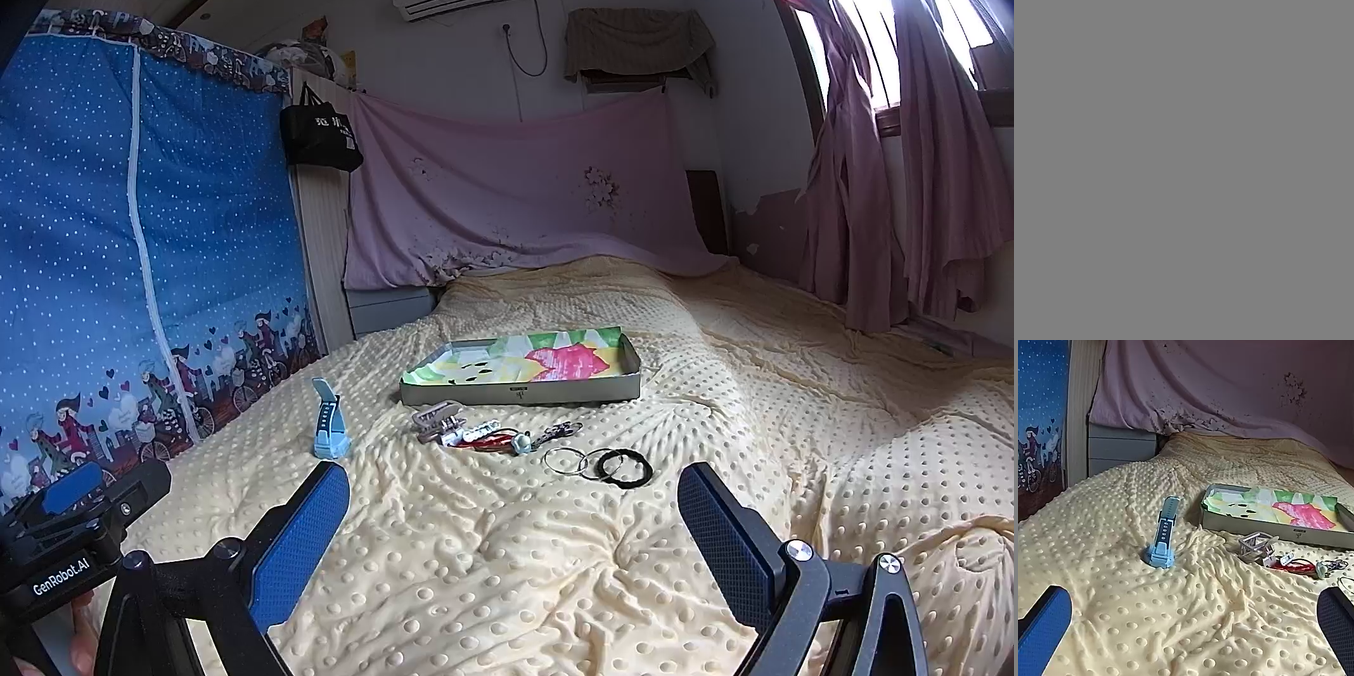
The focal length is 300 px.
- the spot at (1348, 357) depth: 1.65 m
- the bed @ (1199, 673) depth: 0.24 m
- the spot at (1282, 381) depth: 1.75 m
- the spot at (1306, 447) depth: 1.45 m
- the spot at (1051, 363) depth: 1.05 m
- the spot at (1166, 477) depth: 0.81 m
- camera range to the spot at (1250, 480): 0.93 m
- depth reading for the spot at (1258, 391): 1.77 m
